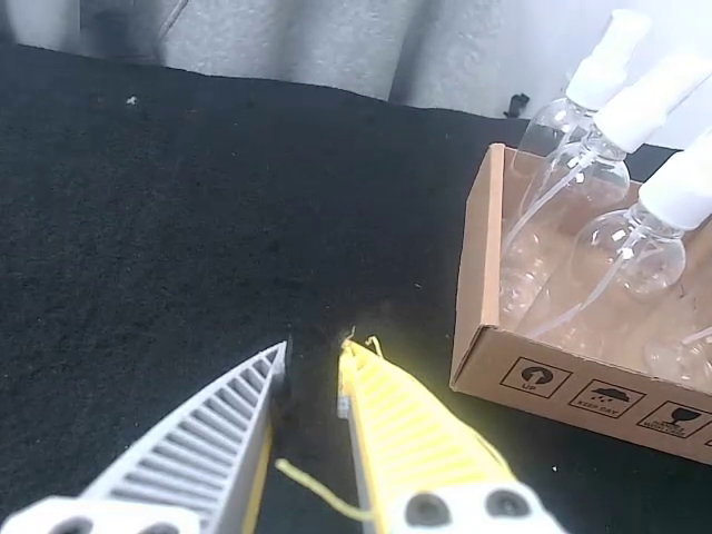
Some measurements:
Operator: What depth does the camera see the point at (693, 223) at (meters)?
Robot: 0.177
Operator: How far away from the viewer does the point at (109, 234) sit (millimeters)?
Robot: 288
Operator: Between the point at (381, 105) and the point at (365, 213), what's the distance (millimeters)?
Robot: 149
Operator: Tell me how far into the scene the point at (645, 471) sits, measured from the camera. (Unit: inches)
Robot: 9.1
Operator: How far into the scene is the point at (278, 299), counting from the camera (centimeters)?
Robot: 27.2
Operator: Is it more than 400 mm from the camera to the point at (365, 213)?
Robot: Nope.
